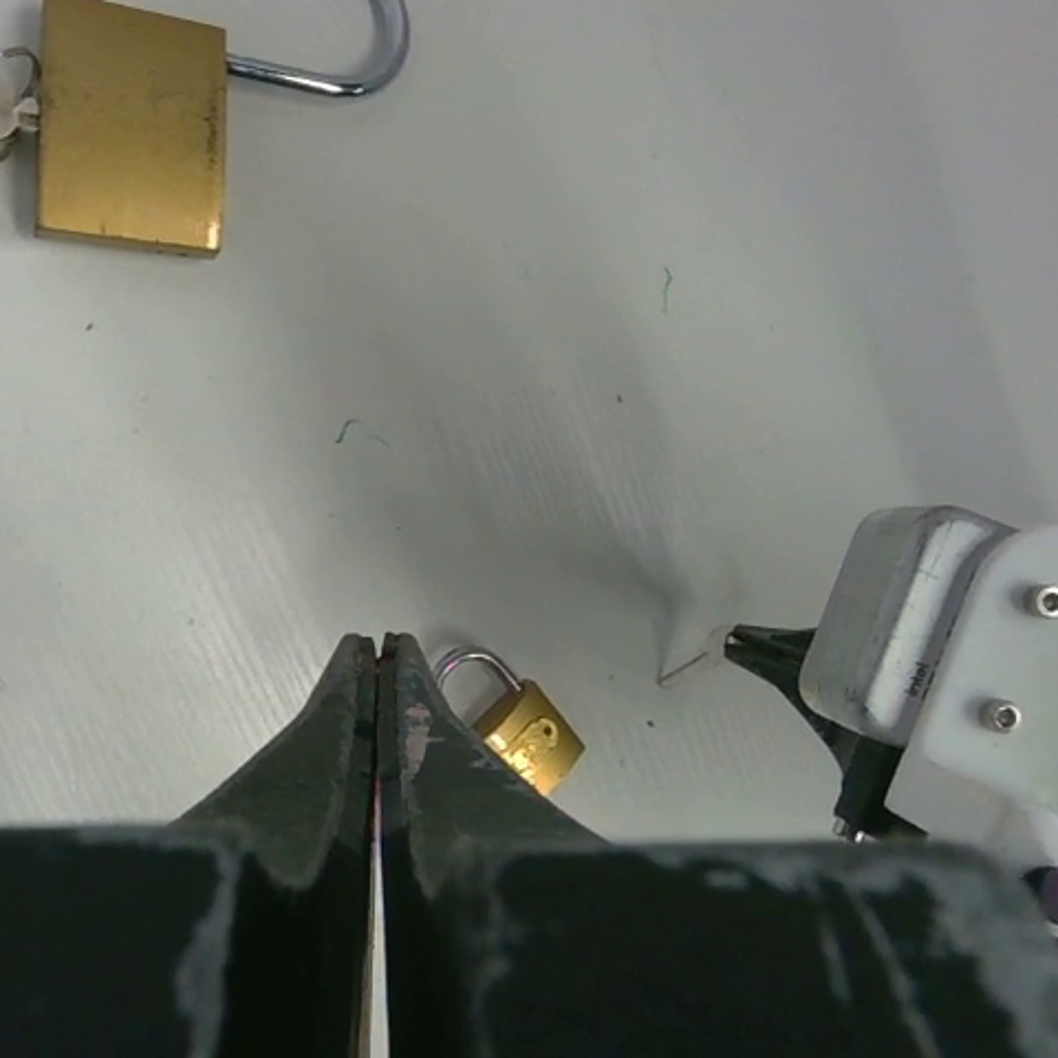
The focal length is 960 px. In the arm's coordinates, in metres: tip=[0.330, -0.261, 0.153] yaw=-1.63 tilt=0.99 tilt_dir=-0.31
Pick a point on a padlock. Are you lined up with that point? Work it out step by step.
Padlock: pixel (523, 728)
Where the gripper would land if it went straight down: (208, 625)
Error right in the picture ≈ 0.101 m
Error up in the picture ≈ -0.034 m
Picture right, in the arm's axes = (cos(yaw), sin(yaw)) = (cos(-1.63), sin(-1.63)) = (-0.059, -0.998)
Picture up, in the arm's axes = (-sin(yaw), cos(yaw)) = (0.998, -0.059)
Move = error right × picture right + error up × picture up = 0.101 × (-0.059, -0.998) + (-0.034) × (0.998, -0.059) = (-0.040, -0.099) m
New position = tip + move = (0.330, -0.261) + (-0.040, -0.099) = (0.290, -0.360) m
Distance to move = √((-0.040)² + (-0.099)²) = 0.107 m
Lined up (within 0.02 m)? 0.107 ≥ 0.02, so no
